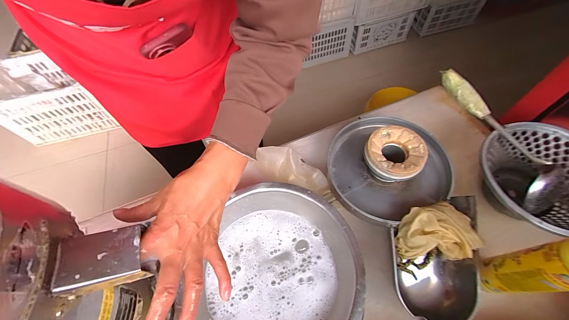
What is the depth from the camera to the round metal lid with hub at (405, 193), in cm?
49.2
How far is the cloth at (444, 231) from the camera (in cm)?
43.0
